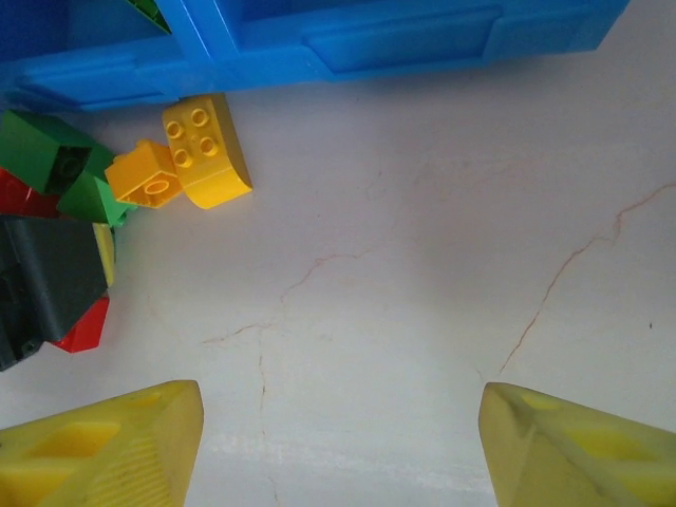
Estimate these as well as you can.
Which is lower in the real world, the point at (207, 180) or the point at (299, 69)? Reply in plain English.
The point at (207, 180) is lower.
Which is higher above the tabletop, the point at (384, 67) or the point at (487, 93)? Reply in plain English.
It's the point at (384, 67).
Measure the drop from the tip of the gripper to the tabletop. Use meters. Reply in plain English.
I'd estimate 0.116 m.
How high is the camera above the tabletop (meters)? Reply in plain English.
The camera is at 0.207 m.
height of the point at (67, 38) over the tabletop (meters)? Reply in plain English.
It's 0.000 m up.
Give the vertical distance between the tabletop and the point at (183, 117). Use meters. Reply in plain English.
It's 0.020 m up.
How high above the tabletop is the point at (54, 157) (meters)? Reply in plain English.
Its height is 0.037 m.
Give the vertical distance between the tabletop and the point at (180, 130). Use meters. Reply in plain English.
Its height is 0.023 m.
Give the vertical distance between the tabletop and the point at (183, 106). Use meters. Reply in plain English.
Its height is 0.019 m.
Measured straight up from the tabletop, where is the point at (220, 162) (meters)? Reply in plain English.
Its height is 0.019 m.
